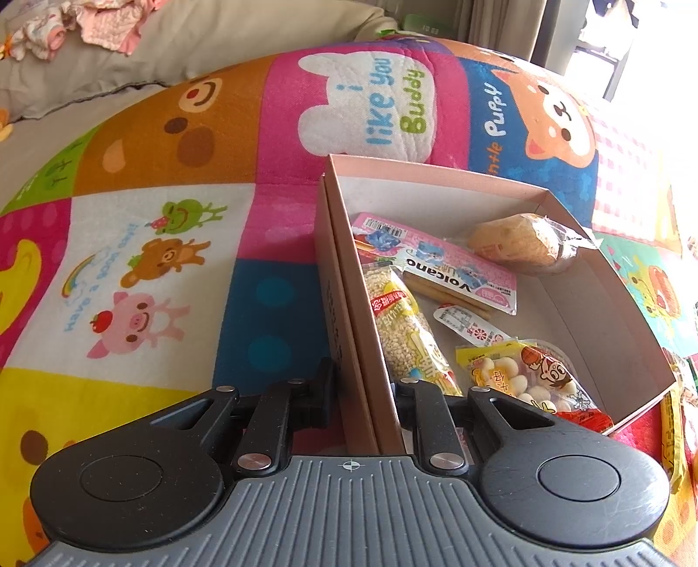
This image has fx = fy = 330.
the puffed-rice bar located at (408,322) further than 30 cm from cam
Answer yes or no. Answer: no
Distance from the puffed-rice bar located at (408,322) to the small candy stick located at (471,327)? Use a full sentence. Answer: The Euclidean distance from the small candy stick located at (471,327) to the puffed-rice bar located at (408,322) measures 5.1 cm.
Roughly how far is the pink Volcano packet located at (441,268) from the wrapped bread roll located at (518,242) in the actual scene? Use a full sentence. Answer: distance from the pink Volcano packet located at (441,268) to the wrapped bread roll located at (518,242) is roughly 5.6 cm
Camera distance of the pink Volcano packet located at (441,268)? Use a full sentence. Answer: From the lens, the pink Volcano packet located at (441,268) is about 20.6 cm away.
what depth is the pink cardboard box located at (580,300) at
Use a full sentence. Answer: The pink cardboard box located at (580,300) lies at roughly 20.5 cm from the camera.
